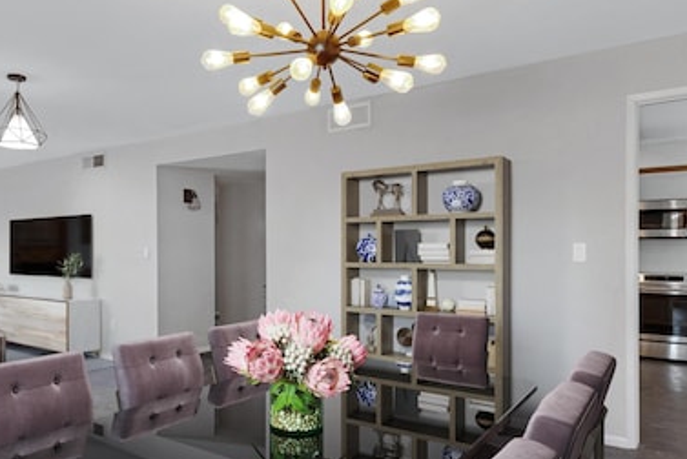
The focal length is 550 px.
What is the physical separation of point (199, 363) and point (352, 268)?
81.7 inches

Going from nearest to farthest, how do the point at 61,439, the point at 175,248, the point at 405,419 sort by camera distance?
the point at 61,439
the point at 405,419
the point at 175,248

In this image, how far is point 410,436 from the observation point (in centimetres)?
172

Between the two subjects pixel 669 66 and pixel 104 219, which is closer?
pixel 669 66

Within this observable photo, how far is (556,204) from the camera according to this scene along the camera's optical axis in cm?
376

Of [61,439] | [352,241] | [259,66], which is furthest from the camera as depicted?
[352,241]

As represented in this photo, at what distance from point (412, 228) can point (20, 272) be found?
554 centimetres

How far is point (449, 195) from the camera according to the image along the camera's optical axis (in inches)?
154

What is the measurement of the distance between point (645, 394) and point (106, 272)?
17.8ft

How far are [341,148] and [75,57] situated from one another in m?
2.10

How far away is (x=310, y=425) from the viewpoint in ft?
5.17

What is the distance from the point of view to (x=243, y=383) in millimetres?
2317

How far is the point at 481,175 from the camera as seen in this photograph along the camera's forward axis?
160 inches

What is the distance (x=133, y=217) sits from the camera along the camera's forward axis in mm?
5900

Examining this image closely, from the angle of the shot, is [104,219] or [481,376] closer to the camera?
[481,376]

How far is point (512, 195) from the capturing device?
153 inches

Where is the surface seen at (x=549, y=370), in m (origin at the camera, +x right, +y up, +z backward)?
(1.29, -0.91, -3.72)

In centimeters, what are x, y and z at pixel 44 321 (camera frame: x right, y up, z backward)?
(-344, -106, -593)

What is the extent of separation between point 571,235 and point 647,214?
349cm

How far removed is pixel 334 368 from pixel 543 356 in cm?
266

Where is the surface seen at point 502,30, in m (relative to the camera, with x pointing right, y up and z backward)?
(0.85, 1.09, -3.25)

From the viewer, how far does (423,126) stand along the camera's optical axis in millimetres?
4215

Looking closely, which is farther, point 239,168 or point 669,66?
point 239,168
